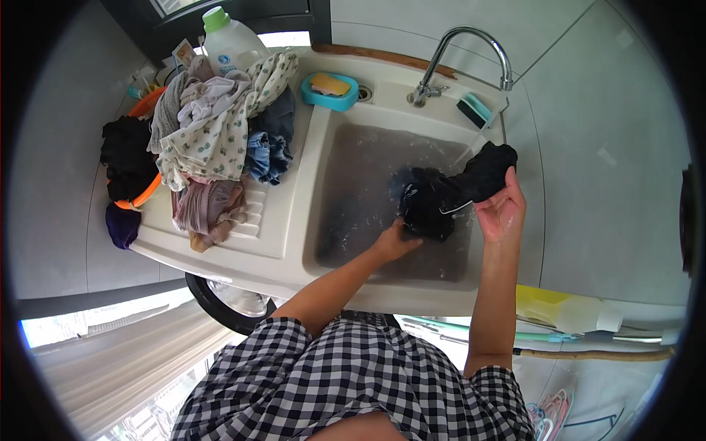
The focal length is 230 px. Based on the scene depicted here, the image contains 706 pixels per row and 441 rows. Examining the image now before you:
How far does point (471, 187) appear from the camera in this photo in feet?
0.98

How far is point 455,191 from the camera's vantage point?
0.33 metres

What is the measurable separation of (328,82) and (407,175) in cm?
31.9

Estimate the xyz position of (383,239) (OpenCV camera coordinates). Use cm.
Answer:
(6.3, 4.2, 47.7)

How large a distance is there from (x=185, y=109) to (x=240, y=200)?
0.794 ft

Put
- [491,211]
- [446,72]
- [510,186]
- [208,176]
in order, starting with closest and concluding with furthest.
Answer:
[510,186] < [491,211] < [208,176] < [446,72]

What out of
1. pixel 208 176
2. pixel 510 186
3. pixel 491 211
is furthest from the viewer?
pixel 208 176

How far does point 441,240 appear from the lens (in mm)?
549

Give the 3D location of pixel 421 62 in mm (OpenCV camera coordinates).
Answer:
(173, -404, 458)

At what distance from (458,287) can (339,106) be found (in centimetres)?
52.8

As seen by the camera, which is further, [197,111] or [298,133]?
[298,133]

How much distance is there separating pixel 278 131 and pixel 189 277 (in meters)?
0.63

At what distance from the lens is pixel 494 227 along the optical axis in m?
0.27

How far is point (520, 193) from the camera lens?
25.2 cm

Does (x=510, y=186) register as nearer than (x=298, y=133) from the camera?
Yes

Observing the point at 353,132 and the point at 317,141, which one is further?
the point at 353,132

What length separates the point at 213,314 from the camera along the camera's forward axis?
62.5 cm

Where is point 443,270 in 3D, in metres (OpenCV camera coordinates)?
(0.227, 0.129, 0.531)

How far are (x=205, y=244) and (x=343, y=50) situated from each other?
22.58 inches

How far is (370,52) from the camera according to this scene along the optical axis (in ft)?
1.48

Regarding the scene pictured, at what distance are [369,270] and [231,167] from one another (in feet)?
1.11

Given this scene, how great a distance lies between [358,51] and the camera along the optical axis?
45.0 centimetres

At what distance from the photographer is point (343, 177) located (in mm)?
562
